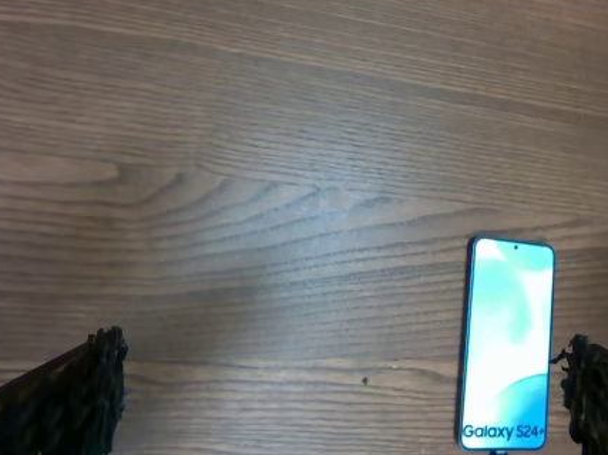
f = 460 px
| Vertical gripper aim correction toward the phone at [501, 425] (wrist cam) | down |
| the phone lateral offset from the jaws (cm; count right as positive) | 11.4 |
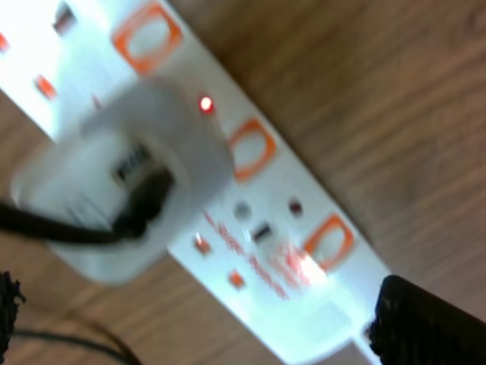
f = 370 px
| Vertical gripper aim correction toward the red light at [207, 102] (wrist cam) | up |
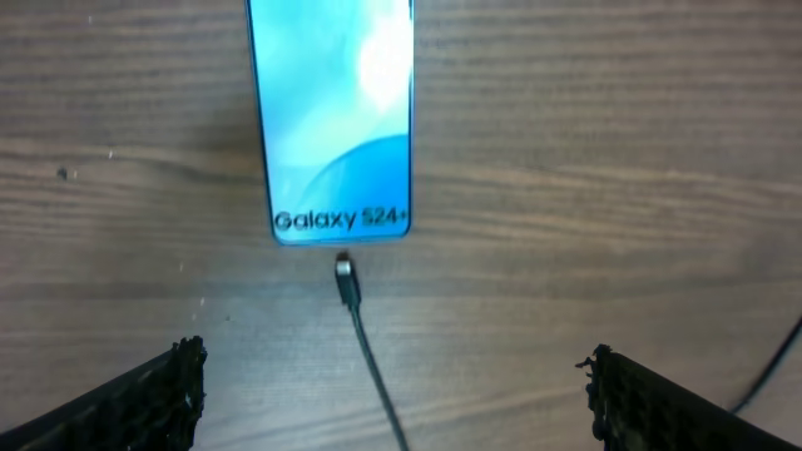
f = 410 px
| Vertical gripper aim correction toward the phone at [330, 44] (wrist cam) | up |
